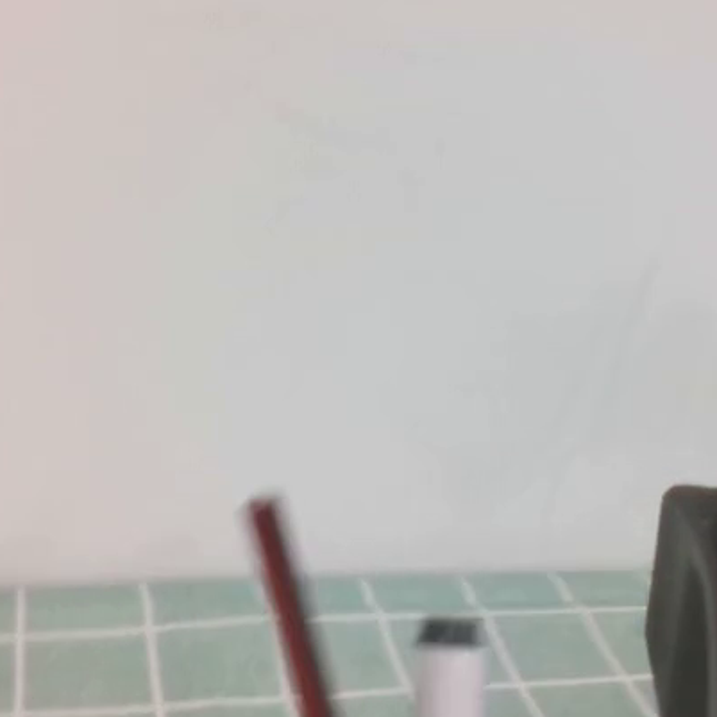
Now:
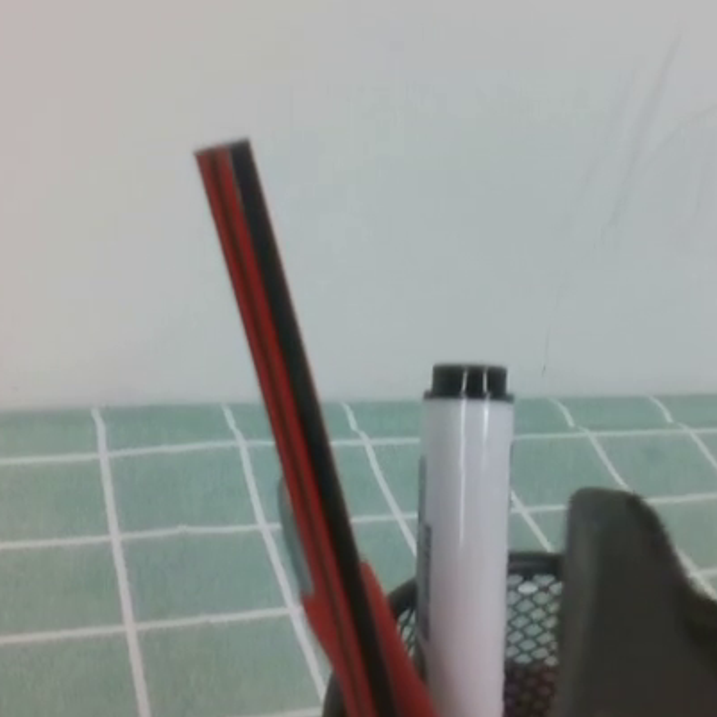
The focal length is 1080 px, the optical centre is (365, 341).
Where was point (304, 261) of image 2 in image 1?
[329, 455]
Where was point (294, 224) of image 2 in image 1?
[320, 423]
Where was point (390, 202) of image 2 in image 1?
[404, 405]
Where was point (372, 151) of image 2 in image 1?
[389, 363]
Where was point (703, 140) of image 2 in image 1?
[679, 352]
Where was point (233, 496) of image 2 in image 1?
[262, 668]
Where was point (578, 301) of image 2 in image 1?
[573, 488]
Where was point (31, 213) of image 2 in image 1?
[98, 417]
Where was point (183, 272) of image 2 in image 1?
[224, 464]
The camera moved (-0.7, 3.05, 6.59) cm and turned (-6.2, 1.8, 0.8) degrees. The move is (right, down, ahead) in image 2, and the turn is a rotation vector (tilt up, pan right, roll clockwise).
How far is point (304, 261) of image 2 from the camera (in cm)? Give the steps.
Match in image 1: (329, 455)
Lens distortion: small
Corrected for the turn = (329, 455) rotated by (6.2, -1.8, -0.8) degrees = (296, 339)
Disparity in y = 339 - 261 = 78 px
Pixels from centre = 339 - 341 = -2 px
Depth = (focal length * move down - pixels from centre * move ahead) / disparity = (1080 * 3.05 - (-2) * 6.59) / 78 = (3294 - (-13.18)) / 78 = 3307.18 / 78 = 42.4 cm
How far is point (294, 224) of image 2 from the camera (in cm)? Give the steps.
Match in image 1: (320, 423)
Lens distortion: small
Corrected for the turn = (320, 423) rotated by (6.2, -1.8, -0.8) degrees = (286, 307)
Disparity in y = 307 - 224 = 83 px
Pixels from centre = 307 - 341 = -34 px
Depth = (focal length * move down - pixels from centre * move ahead) / disparity = (1080 * 3.05 - (-34) * 6.59) / 83 = (3294 - (-224.06)) / 83 = 3518.06 / 83 = 42.4 cm
